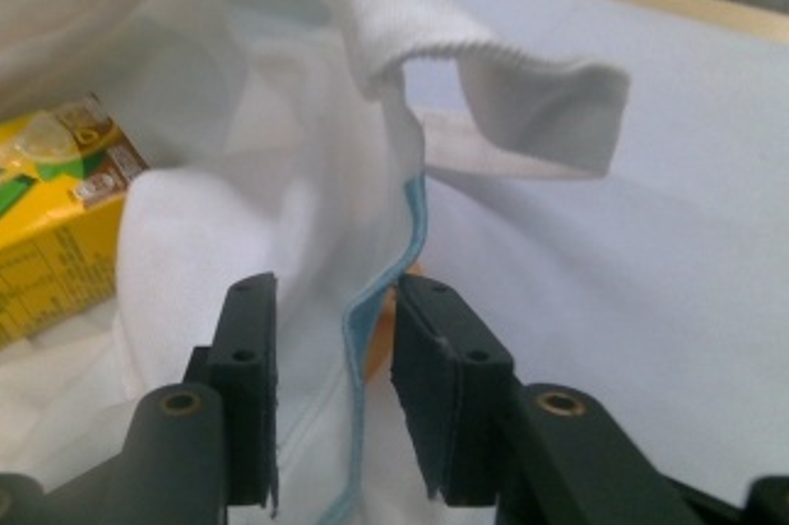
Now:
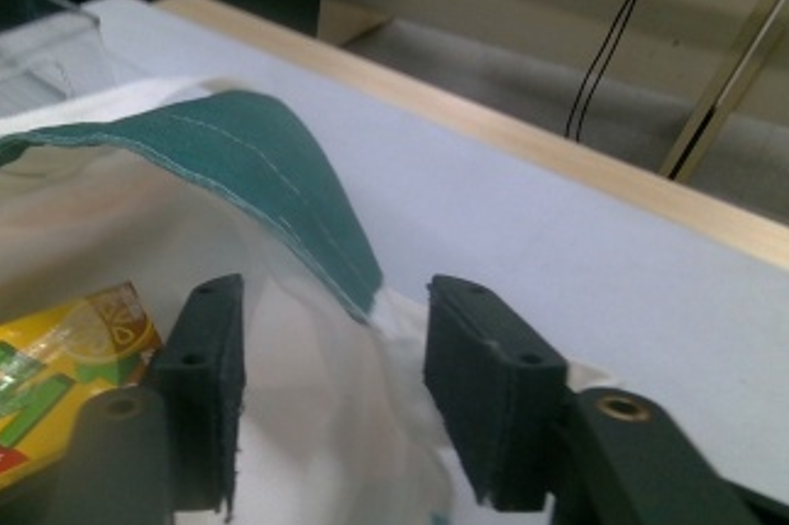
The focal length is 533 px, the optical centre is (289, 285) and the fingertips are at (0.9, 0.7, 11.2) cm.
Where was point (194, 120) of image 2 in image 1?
out of view
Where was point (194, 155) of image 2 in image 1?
out of view
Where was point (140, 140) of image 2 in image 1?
out of view
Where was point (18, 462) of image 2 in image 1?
out of view
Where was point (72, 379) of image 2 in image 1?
[33, 178]
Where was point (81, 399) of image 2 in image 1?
[45, 194]
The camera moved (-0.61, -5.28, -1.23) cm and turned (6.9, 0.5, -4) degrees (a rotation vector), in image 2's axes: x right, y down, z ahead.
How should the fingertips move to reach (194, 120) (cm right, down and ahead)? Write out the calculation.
In image 1: out of view, so can't triangulate
Depth: about 15.8 cm
Right of the camera = (x - centre x) * depth / focal length = (194 - 289) * 15.8 / 533 = -2.8 cm
Down from the camera = (y - centre y) * depth / focal length = (120 - 285) * 15.8 / 533 = -4.9 cm
From the fingertips = (right, down, depth) - fingertips = (-2.8, -4.9, 15.8) - (0.9, 0.7, 11.2) = (-3.7, -5.6, 4.6) cm
If I closed now, would that point be between the fingertips? no
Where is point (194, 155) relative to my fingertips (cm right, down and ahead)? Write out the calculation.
In image 1: out of view, so can't triangulate
Depth: about 14.3 cm
Right of the camera = (x - centre x) * depth / focal length = (194 - 289) * 14.3 / 533 = -2.5 cm
Down from the camera = (y - centre y) * depth / focal length = (155 - 285) * 14.3 / 533 = -3.5 cm
From the fingertips = (right, down, depth) - fingertips = (-2.5, -3.5, 14.3) - (0.9, 0.7, 11.2) = (-3.4, -4.2, 3.1) cm
If I closed now, would that point be between the fingertips? no
